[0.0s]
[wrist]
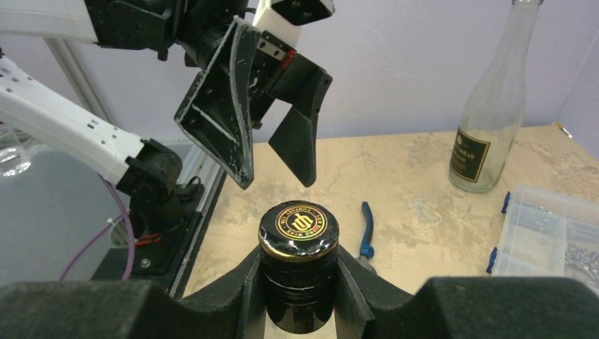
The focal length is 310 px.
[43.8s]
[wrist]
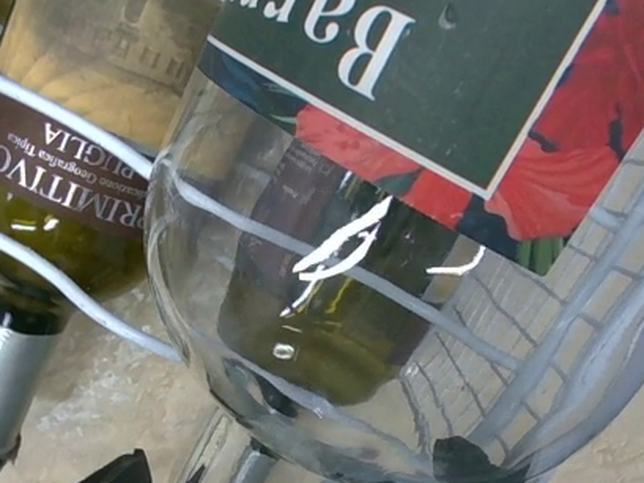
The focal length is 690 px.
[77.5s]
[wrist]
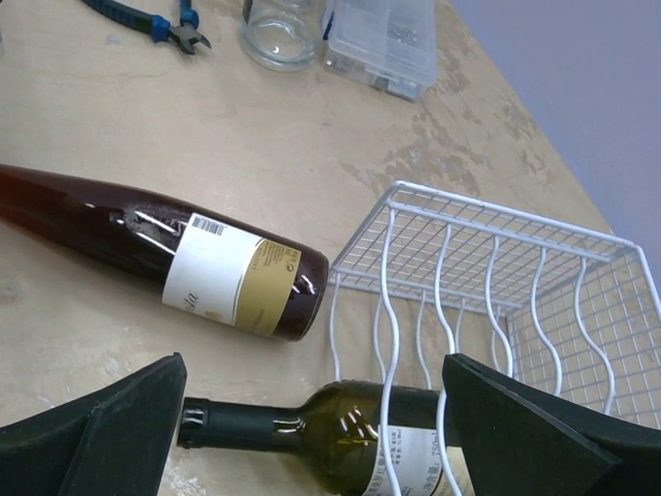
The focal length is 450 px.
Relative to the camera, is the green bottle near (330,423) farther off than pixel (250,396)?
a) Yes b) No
b)
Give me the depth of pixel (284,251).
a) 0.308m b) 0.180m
a)
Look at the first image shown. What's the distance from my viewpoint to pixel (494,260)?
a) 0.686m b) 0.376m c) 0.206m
b)
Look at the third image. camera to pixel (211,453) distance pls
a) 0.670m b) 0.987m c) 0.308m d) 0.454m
c)
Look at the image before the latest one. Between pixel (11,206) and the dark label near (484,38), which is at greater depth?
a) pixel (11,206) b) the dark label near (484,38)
a)
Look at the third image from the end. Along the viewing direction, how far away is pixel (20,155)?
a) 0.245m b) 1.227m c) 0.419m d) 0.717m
d)
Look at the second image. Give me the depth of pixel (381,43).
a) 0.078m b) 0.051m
a)
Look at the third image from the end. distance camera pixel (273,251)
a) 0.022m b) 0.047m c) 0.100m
c)
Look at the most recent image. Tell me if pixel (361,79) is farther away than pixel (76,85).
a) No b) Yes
b)
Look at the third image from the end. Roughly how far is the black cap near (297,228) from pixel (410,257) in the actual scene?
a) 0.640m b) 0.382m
b)
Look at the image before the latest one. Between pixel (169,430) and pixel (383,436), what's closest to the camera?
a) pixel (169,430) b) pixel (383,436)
b)
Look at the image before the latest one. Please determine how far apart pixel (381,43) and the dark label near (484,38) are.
0.011m
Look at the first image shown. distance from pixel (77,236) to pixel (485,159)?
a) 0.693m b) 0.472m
a)
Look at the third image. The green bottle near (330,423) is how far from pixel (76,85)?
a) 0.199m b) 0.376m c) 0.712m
b)
